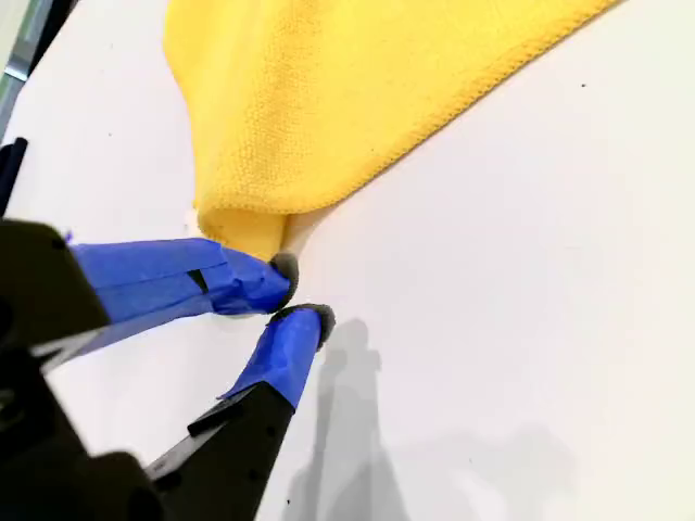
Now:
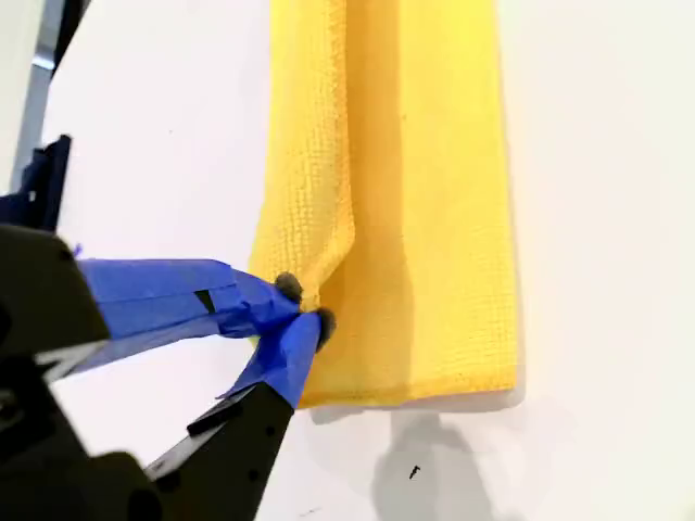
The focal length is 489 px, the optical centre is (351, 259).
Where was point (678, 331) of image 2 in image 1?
[424, 270]
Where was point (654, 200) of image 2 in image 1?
[420, 165]
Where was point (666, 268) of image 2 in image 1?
[422, 219]
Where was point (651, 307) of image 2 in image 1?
[409, 252]
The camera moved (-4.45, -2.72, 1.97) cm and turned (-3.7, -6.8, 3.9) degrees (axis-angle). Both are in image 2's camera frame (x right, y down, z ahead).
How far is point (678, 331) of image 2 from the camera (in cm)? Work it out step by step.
Match in image 1: (424, 270)
Lens distortion: small
Without the rotation = (424, 270) rotated by (3.7, 6.8, -3.9) degrees = (484, 231)
Parallax in x = 484 - 678 = -194 px
Pixels from centre = 484 - 351 = 133 px
Depth = (focal length × move right - pixels from centre × move ahead) / parallax = (489 × (-4.45) - 133 × 1.97) / (-194) = (-2176.05 - 262.01) / (-194) = -2438.06 / (-194) = 12.6 cm
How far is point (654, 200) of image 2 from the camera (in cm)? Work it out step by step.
Match in image 1: (420, 165)
Lens distortion: small
Without the rotation = (420, 165) rotated by (3.7, 6.8, -3.9) degrees = (474, 122)
Parallax in x = 474 - 654 = -180 px
Pixels from centre = 474 - 351 = 123 px
Depth = (focal length × move right - pixels from centre × move ahead) / parallax = (489 × (-4.45) - 123 × 1.97) / (-180) = (-2176.05 - 242.31) / (-180) = -2418.36 / (-180) = 13.4 cm
